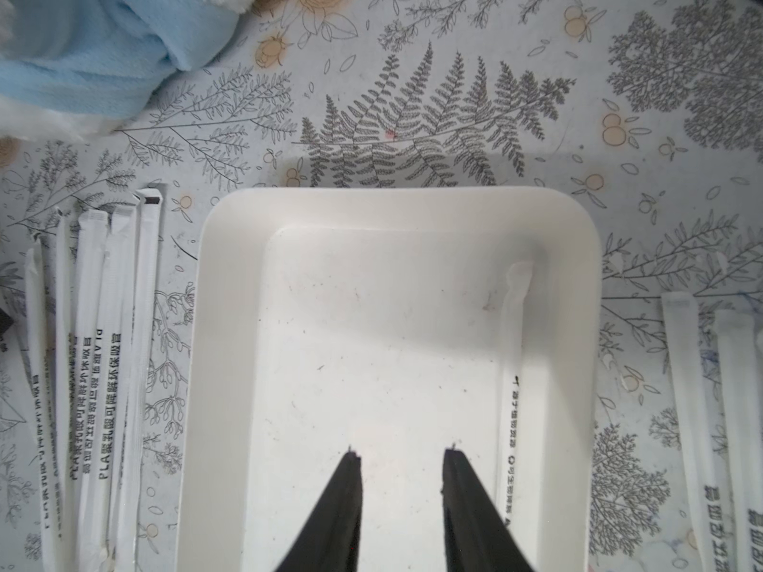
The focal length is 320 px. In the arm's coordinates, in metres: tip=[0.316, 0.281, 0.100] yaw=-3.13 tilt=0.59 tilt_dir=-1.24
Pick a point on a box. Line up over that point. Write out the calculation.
Box: at (378, 353)
Where the gripper would land: (434, 402)
Error right in the picture ≈ -0.031 m
Error up in the picture ≈ 0.023 m
Picture right, in the arm's axes = (cos(yaw), sin(yaw)) = (cos(-3.13), sin(-3.13)) = (-1.000, -0.012)
Picture up, in the arm's axes = (-sin(yaw), cos(yaw)) = (0.012, -1.000)
Move = error right × picture right + error up × picture up = -0.031 × (-1.000, -0.012) + 0.023 × (0.012, -1.000) = (0.031, -0.023) m
New position = tip + move = (0.316, 0.281) + (0.031, -0.023) = (0.347, 0.258) m
Distance to move = √(0.031² + (-0.023)²) = 0.039 m
Lined up to begin with (within 0.02 m)? 0.039 ≥ 0.02, so no
